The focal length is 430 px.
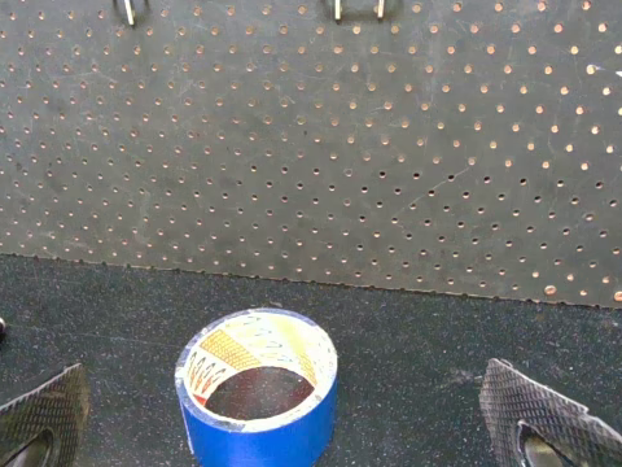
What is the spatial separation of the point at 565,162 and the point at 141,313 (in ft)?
1.13

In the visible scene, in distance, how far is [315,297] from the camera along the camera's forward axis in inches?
14.37

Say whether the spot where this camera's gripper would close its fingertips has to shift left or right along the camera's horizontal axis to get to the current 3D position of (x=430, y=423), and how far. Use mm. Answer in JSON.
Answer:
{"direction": "right", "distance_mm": 78}

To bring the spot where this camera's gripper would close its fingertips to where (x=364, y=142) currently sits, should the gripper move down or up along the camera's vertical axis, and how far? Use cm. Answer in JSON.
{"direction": "up", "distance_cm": 10.1}

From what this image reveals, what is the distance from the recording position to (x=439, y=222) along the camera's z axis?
1.126 ft

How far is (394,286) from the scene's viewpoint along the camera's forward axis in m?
0.37

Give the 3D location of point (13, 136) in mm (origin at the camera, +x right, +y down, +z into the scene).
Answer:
(-267, -87, 364)

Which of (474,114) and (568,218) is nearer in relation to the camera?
(474,114)

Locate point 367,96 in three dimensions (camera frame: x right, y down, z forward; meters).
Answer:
(0.040, -0.099, 0.311)

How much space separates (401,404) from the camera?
27.3cm

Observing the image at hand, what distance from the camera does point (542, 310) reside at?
0.35m

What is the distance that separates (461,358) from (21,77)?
0.41 meters

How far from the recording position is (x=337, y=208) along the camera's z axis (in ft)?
1.15

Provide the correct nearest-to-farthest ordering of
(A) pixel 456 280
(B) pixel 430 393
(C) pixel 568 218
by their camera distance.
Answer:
(B) pixel 430 393 < (C) pixel 568 218 < (A) pixel 456 280

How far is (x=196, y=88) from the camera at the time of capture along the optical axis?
0.33 metres

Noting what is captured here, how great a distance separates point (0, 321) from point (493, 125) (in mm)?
407

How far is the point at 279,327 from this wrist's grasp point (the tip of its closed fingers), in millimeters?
170

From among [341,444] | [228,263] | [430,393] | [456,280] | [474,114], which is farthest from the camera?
[228,263]

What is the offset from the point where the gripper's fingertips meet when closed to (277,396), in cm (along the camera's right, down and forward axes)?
(-1.6, 7.4, 17.4)

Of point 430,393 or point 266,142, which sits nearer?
point 430,393

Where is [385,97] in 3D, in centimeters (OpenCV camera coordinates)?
(5.3, -9.7, 30.9)

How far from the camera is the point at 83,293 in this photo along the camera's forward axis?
36.6 cm

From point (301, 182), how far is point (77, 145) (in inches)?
7.88

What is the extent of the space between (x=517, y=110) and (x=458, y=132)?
40 millimetres

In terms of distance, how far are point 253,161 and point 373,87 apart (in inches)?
4.29

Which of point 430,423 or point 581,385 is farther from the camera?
point 581,385

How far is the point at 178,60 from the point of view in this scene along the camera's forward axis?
318 mm
